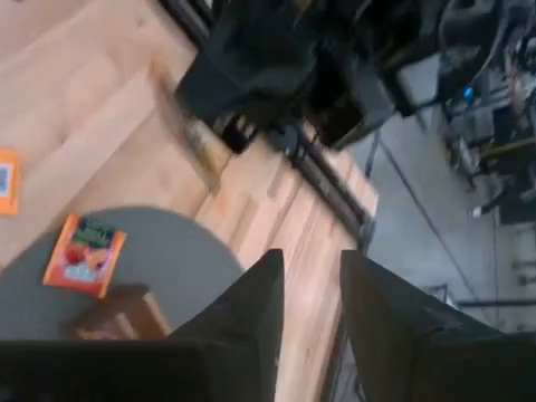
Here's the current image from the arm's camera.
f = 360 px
> How far away does the orange paper tea sachet located at (89, 243) sit from the point where this was shot? Answer in a sentence.
The distance between the lens and the orange paper tea sachet located at (89, 243) is 39.8 cm.
> Ignore everything else; how wide is the orange paper tea sachet located at (89, 243)? Answer in a sentence.
Width-wise, the orange paper tea sachet located at (89, 243) comes in at 6.5 cm.
